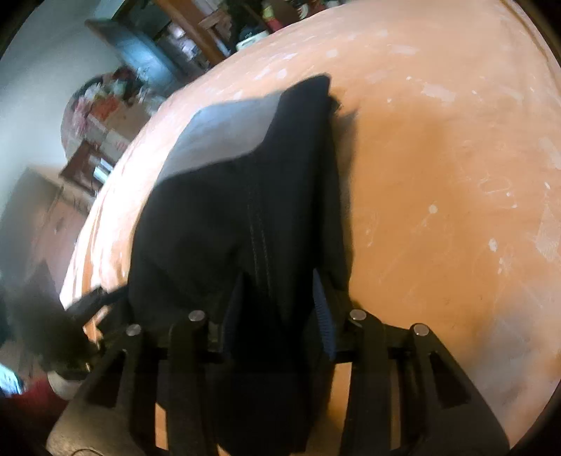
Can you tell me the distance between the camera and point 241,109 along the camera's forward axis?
232mm

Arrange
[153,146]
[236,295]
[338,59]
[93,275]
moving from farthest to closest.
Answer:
1. [153,146]
2. [93,275]
3. [338,59]
4. [236,295]

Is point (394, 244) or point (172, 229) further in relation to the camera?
point (172, 229)

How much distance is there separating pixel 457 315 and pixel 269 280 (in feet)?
0.329

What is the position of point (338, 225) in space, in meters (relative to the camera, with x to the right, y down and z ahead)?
(0.035, -0.001, 0.126)

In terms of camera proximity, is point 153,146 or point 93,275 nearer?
point 93,275

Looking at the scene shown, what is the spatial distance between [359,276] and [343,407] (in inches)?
2.79

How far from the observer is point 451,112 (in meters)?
0.115

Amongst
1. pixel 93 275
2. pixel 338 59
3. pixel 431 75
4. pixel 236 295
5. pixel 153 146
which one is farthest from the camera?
pixel 153 146

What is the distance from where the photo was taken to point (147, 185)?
0.373 meters

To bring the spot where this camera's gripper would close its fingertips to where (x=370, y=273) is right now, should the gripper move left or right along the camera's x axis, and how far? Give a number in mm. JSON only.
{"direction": "right", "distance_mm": 46}

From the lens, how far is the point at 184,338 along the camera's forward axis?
0.062 metres

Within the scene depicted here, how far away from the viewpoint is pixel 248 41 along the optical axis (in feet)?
3.452

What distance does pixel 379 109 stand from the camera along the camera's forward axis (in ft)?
0.512

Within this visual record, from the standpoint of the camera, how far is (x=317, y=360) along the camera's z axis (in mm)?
96

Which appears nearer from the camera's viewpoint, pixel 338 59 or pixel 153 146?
pixel 338 59

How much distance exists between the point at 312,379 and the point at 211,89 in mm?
671

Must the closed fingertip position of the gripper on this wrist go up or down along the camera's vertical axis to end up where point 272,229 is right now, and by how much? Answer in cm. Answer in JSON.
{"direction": "up", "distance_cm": 3.5}

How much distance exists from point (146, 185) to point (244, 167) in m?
0.332

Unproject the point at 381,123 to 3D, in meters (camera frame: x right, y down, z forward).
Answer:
(0.082, -0.083, 0.148)

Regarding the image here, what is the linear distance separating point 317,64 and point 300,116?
7.21 inches

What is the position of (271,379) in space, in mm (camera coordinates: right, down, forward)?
(-4, 80, 95)

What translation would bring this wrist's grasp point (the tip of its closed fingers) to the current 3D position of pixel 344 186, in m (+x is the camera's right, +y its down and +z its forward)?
(0.043, -0.063, 0.011)

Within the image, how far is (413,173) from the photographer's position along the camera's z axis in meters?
0.116

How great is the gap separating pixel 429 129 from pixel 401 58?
0.147 m

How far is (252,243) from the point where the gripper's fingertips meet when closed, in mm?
32

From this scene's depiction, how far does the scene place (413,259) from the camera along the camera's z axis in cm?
9.5
